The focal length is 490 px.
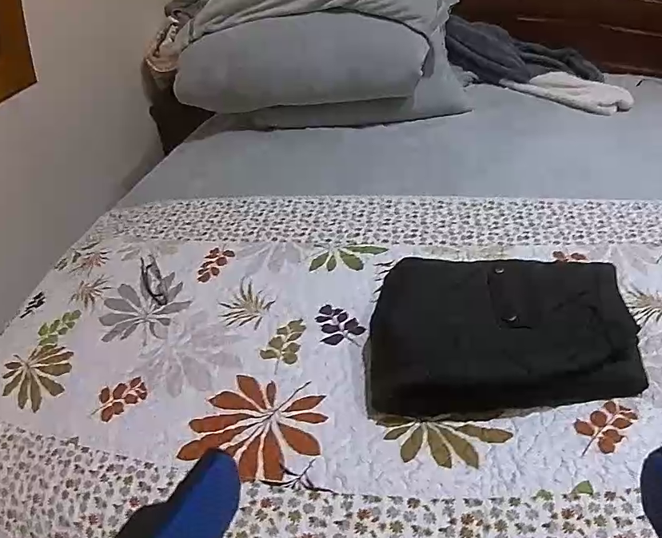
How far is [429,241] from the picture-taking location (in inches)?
33.23

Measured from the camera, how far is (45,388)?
0.62 meters

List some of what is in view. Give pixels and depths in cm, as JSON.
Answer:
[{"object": "headboard", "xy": [582, 1], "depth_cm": 159.4}, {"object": "bed", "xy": [438, 153], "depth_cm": 112.0}, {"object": "folded pants", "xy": [502, 337], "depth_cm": 52.6}]

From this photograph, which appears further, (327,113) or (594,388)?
(327,113)

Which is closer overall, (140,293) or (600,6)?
(140,293)

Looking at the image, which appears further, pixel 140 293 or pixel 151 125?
pixel 151 125

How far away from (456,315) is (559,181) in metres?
0.57

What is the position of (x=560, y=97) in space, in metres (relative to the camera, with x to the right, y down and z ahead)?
(0.667, -0.542, 1.314)

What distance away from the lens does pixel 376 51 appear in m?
1.17

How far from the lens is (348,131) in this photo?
1296 mm

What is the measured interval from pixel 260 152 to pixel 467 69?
0.76 metres

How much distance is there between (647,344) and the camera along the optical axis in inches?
21.58

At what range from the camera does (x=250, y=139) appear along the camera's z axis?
1.33 m

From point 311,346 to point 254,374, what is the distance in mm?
87

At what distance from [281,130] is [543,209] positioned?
0.77m

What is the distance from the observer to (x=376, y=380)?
0.53 m

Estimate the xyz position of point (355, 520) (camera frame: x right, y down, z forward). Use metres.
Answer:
(0.015, 0.240, 0.432)

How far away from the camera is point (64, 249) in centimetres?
156.3
